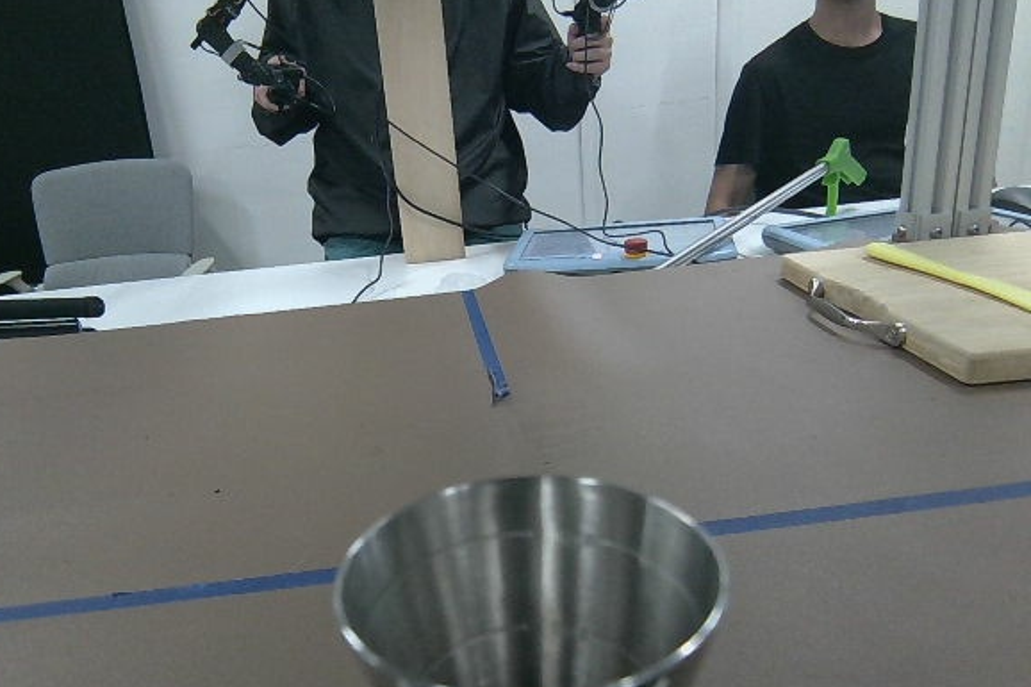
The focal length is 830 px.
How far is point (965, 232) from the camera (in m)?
0.670
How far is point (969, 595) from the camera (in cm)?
27.1
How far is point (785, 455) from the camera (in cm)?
37.2
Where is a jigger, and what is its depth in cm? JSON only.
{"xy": [528, 620], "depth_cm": 12.9}
